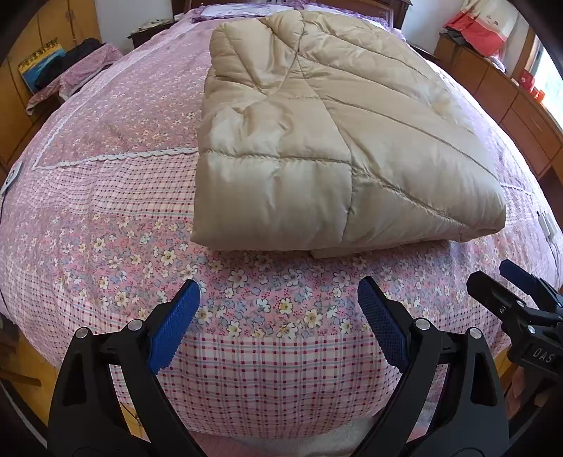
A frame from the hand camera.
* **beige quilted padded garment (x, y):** (316,140)
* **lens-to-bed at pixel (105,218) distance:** 6.3 inches
